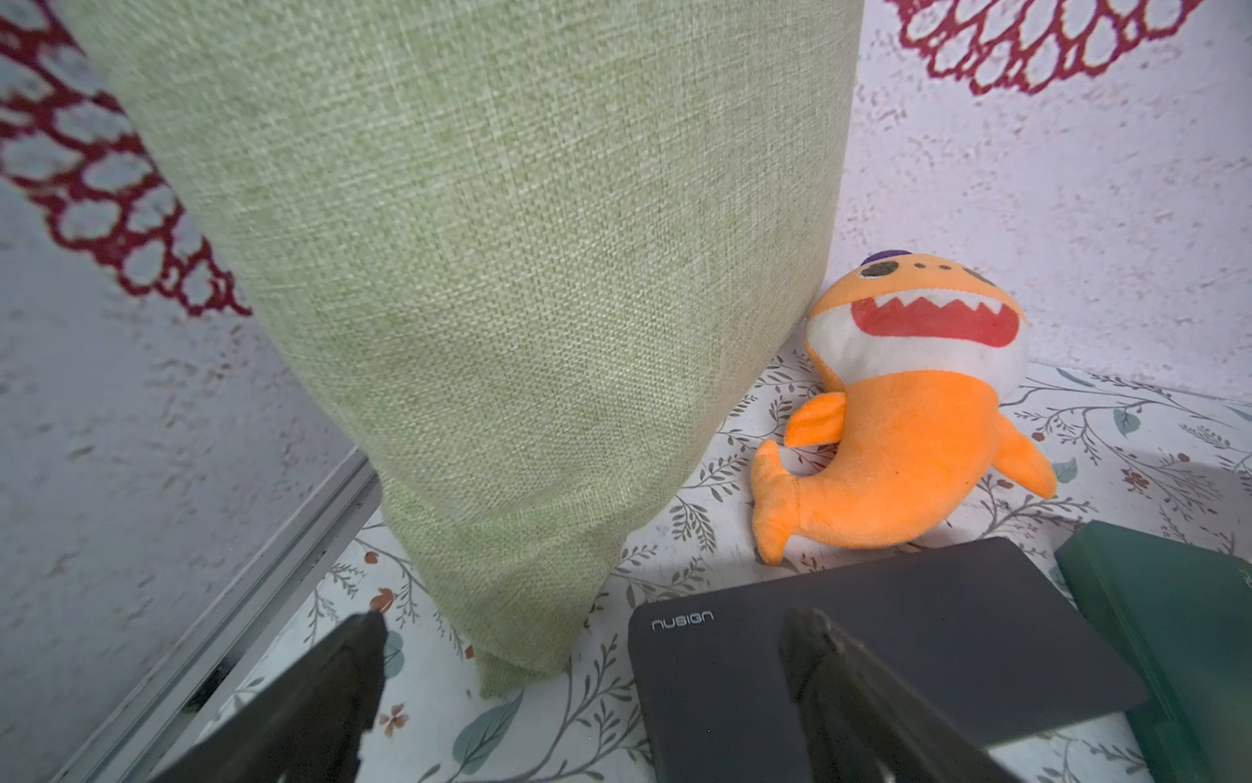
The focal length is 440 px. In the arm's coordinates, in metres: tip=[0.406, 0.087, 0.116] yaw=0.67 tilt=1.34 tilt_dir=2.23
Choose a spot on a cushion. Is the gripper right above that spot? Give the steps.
Cushion: at (475, 271)
Where the gripper would land: (587, 766)
Error right in the image ~ -0.030 m
Error up in the image ~ 0.060 m
Image right, in the arm's axes = (cos(yaw), sin(yaw)) = (cos(0.67), sin(0.67)) = (0.784, 0.621)
Image up, in the arm's axes = (-sin(yaw), cos(yaw)) = (-0.621, 0.784)
Move = error right * image right + error up * image up = -0.030 * (0.784, 0.621) + 0.060 * (-0.621, 0.784) = (-0.061, 0.028) m
New position = tip + move = (0.406, 0.087) + (-0.061, 0.028) = (0.345, 0.115) m
Length of the move = sqrt((-0.061)**2 + 0.028**2) = 0.067 m
Lined up (within 0.02 m)? 0.067 >= 0.02, so no
